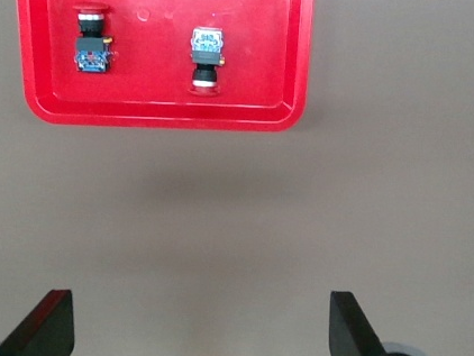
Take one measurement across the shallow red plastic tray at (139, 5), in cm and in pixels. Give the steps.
Physical span ~ 33.0 cm
Edges: (17, 1), (311, 11)
Apparent span = sqrt((311 - 17)**2 + (11 - 1)**2) = 294 px
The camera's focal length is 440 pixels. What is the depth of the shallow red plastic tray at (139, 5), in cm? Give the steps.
Distance from the camera = focal length * physical span / apparent span = 440 * 33.0 / 294 = 49.4 cm
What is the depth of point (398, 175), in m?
0.578
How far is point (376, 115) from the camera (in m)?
0.556
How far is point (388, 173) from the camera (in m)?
0.577
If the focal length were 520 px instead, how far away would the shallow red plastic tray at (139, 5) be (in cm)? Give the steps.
Distance from the camera = focal length * physical span / apparent span = 520 * 33.0 / 294 = 58.4 cm
